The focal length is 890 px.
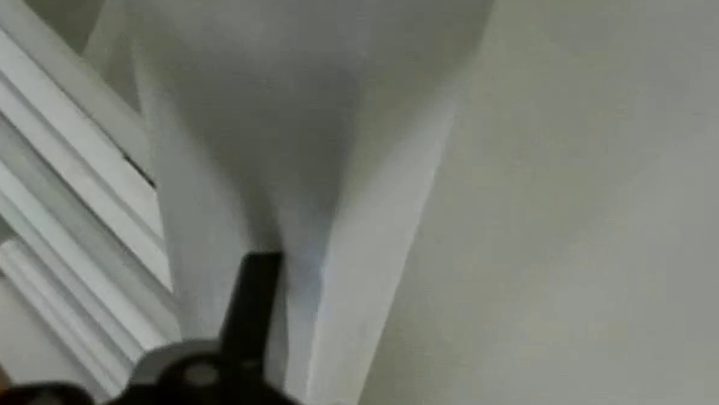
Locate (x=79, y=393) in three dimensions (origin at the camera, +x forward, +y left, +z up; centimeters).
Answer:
(11.1, 3.5, -2.4)

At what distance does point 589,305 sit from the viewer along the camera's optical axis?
0.518m

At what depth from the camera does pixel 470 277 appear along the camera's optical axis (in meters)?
0.533

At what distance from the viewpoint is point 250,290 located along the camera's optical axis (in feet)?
0.465

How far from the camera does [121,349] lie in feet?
1.815

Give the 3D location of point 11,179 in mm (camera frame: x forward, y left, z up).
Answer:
(584, 229, 15)

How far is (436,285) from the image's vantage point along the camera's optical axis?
53.5cm

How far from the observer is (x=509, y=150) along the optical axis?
1.756 feet

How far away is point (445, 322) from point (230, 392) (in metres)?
0.429

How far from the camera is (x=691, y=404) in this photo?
1.643 ft

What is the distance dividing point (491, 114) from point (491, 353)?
144mm

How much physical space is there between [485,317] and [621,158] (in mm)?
123

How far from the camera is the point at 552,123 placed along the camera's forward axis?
1.742ft

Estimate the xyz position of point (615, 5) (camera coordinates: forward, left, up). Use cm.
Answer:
(52.8, -15.4, 11.9)

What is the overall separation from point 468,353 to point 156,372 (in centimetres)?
42.3

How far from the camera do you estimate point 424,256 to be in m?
0.538

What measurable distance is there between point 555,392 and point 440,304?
0.272ft

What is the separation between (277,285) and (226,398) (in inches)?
1.42
